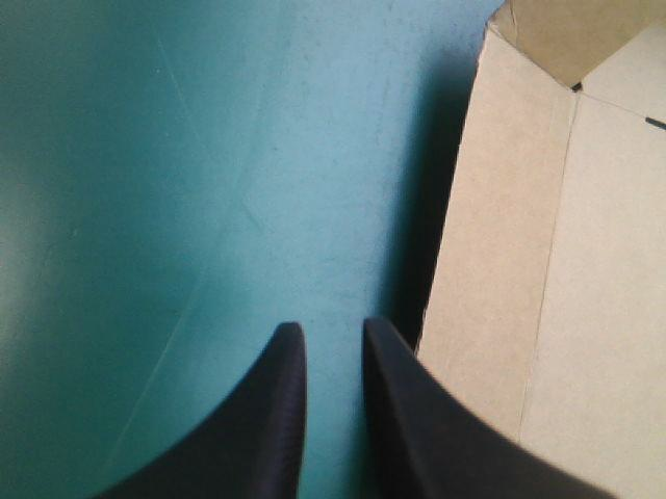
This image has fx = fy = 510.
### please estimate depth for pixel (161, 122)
0.244 metres.

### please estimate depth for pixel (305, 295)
0.263 metres.

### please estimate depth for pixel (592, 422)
0.341 metres.

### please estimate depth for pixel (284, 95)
0.264 metres.

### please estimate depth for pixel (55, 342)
0.223 metres.

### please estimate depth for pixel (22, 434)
0.217 metres.

